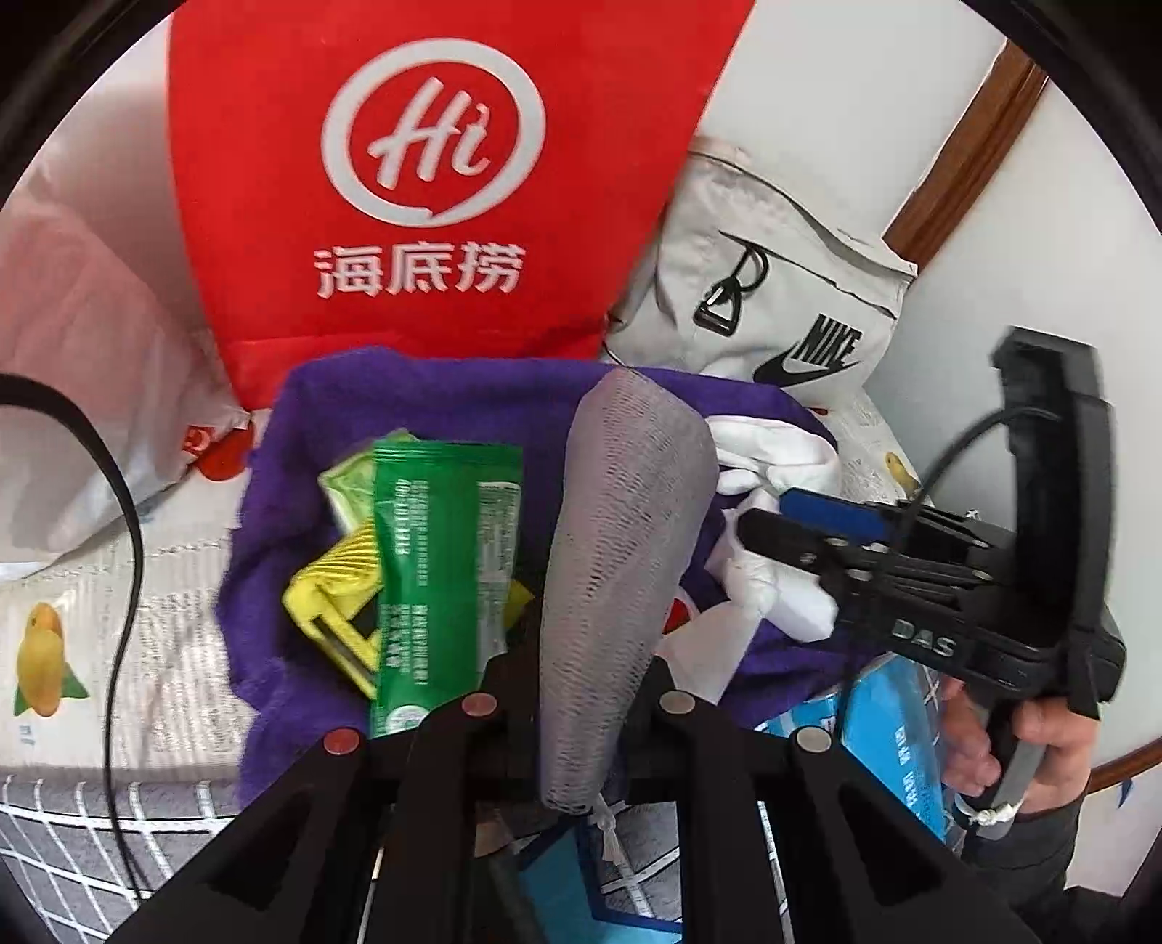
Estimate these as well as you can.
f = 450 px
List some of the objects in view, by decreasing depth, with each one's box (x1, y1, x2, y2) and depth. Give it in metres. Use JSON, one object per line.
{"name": "white Nike bag", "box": [606, 139, 917, 407], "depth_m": 0.246}
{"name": "purple towel", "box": [216, 348, 845, 802], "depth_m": 0.197}
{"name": "green plastic packet", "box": [318, 428, 415, 536], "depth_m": 0.178}
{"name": "blue plastic package", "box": [759, 656, 947, 840], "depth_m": 0.169}
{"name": "green plastic packet", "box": [370, 439, 522, 737], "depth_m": 0.152}

